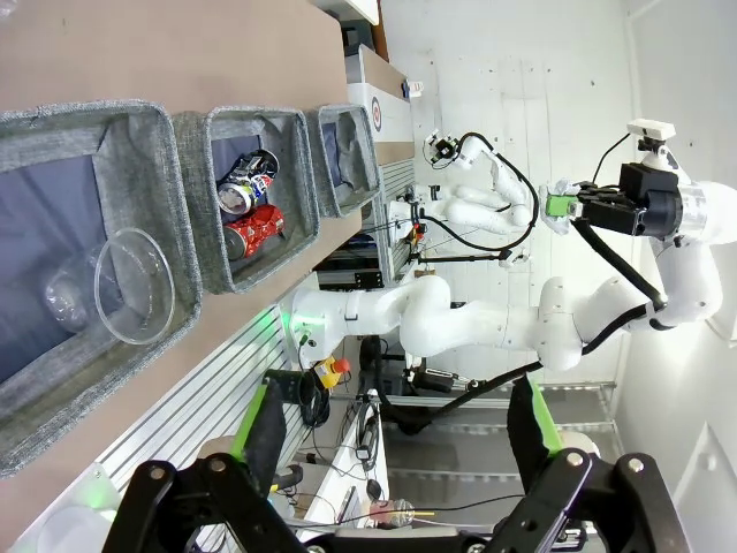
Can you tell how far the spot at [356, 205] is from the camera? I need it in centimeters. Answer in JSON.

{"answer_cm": 90.0}

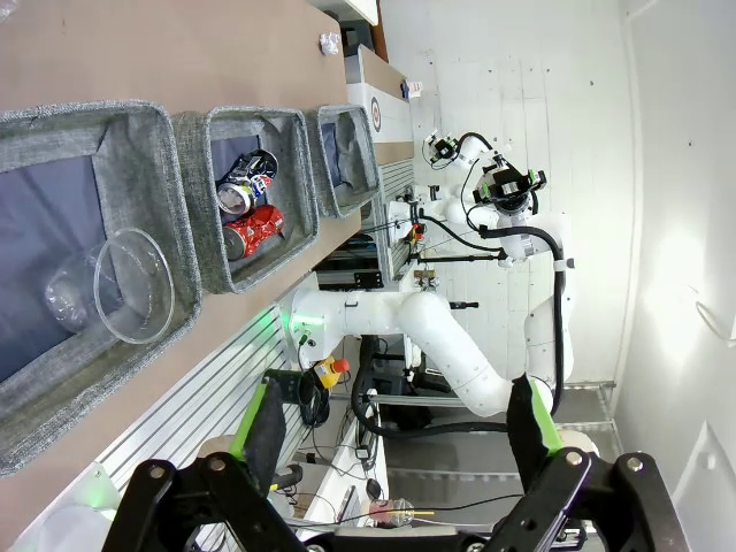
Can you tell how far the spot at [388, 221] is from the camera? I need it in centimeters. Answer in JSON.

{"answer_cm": 212.5}

